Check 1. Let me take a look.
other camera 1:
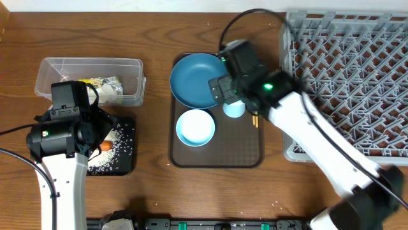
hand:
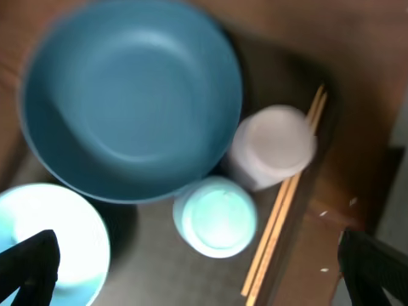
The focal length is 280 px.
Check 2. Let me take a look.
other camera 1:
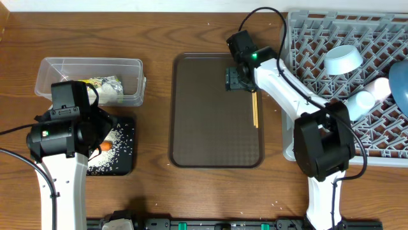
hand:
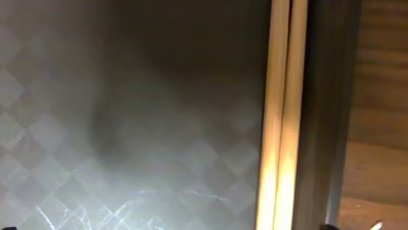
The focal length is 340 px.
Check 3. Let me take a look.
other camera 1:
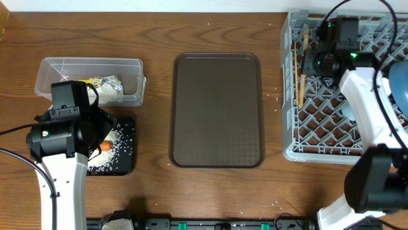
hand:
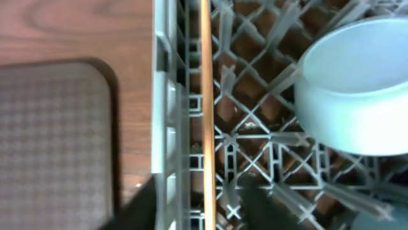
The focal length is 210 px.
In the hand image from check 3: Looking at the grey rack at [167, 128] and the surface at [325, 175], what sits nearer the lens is the grey rack at [167, 128].
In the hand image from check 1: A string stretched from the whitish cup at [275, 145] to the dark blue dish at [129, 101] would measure 0.17 metres.
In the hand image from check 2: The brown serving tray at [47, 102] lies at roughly 0.14 metres from the camera.
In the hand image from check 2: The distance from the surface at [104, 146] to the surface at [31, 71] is 0.04 metres.
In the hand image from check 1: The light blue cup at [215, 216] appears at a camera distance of 0.21 metres.
